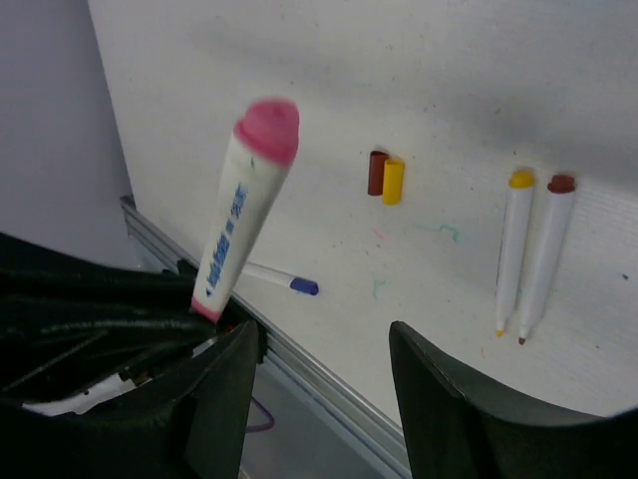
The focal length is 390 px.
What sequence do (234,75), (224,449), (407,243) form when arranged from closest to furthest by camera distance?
(224,449) → (407,243) → (234,75)

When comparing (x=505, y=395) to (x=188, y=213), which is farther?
(x=188, y=213)

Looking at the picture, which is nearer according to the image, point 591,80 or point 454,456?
point 454,456

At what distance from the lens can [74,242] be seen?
0.660 metres

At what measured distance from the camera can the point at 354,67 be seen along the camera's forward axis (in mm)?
264

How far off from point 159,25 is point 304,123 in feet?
0.751

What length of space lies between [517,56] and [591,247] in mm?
106

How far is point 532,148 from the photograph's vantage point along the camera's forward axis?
0.207m

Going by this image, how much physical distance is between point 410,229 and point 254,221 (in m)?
0.175

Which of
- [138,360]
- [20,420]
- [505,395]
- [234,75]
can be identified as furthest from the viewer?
[234,75]

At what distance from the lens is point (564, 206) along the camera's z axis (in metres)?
0.204

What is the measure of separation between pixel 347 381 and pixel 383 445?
7.9 centimetres

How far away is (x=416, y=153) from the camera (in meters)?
0.257

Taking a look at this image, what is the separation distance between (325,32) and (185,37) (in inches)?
7.51

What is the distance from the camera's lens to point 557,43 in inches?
7.16

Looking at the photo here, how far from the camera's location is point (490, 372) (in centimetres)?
28.4

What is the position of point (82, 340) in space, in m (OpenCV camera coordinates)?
(-0.091, 0.035, 0.145)

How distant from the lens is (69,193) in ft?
2.025

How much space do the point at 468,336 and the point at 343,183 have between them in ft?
0.492

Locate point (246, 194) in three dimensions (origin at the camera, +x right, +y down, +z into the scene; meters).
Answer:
(-0.026, -0.016, 0.125)

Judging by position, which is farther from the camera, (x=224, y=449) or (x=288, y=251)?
(x=288, y=251)

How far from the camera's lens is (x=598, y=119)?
18.2cm

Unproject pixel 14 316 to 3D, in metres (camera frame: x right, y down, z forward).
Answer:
(-0.102, 0.023, 0.126)
